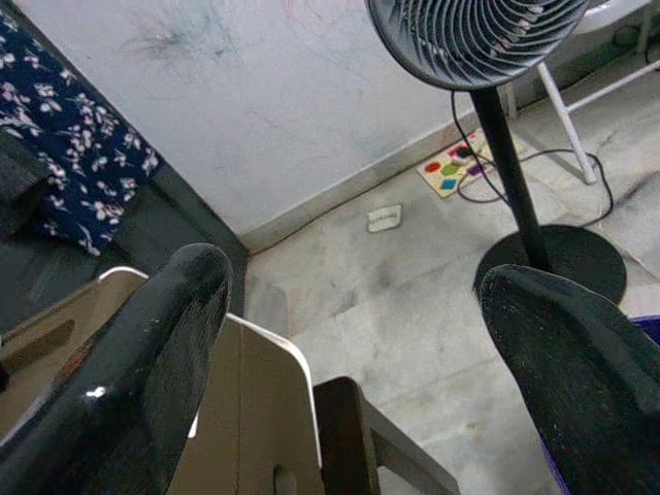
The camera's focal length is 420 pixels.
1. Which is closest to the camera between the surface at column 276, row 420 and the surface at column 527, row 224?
The surface at column 276, row 420.
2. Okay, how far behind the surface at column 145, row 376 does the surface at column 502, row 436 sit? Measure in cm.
71.4 cm.
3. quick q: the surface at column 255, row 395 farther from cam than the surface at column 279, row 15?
No.
